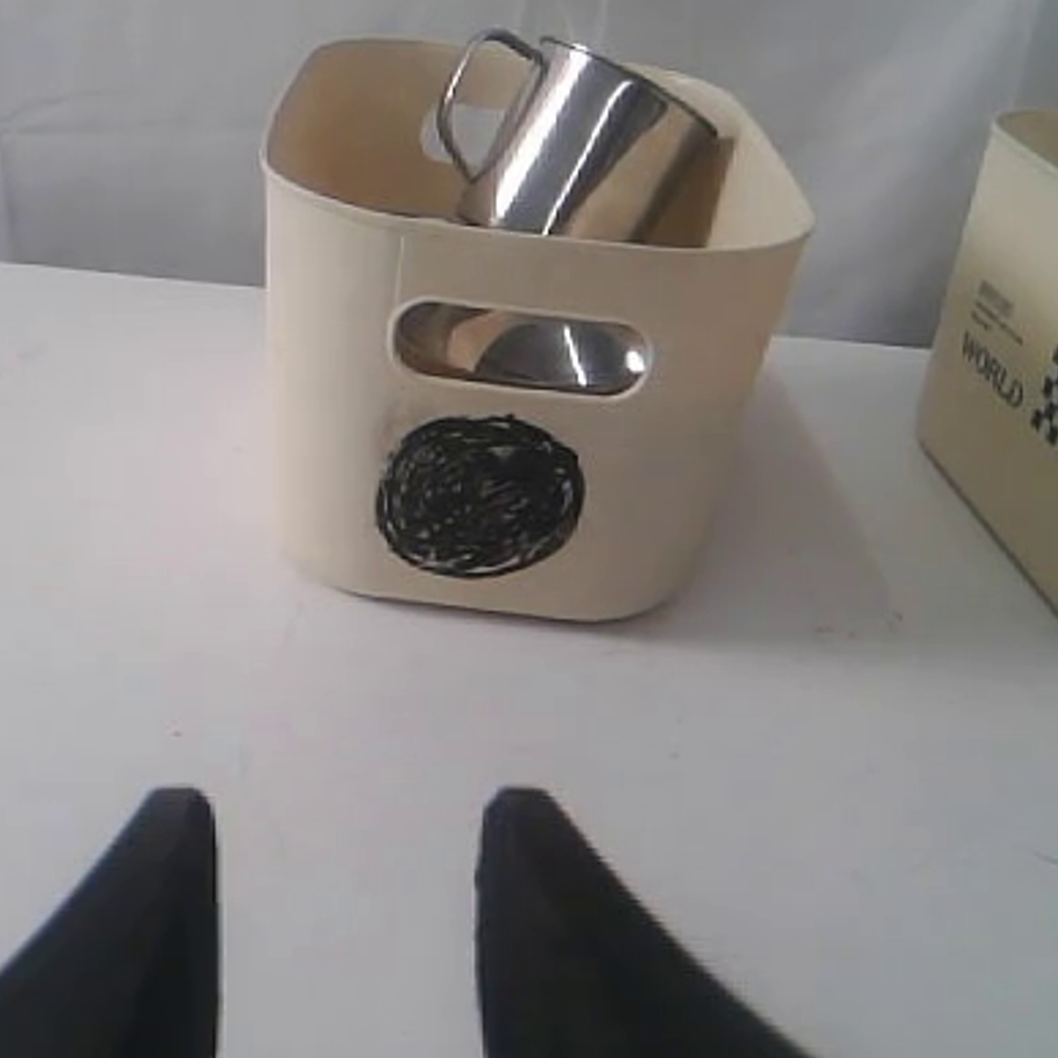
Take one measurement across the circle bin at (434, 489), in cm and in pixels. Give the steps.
True span ≈ 15.7 cm
Opposite edges: (267, 303), (760, 362)
Apparent span = sqrt((760 - 267)^2 + (362 - 303)^2) = 497 px
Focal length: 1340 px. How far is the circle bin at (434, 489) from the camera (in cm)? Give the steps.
Depth = focal length * true span / apparent span = 1340 * 15.7 / 497 = 42.3 cm
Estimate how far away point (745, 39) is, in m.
0.702
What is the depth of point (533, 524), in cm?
44.2
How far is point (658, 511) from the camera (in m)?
0.444
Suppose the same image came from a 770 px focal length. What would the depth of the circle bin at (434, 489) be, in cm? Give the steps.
Depth = focal length * true span / apparent span = 770 * 15.7 / 497 = 24.3 cm
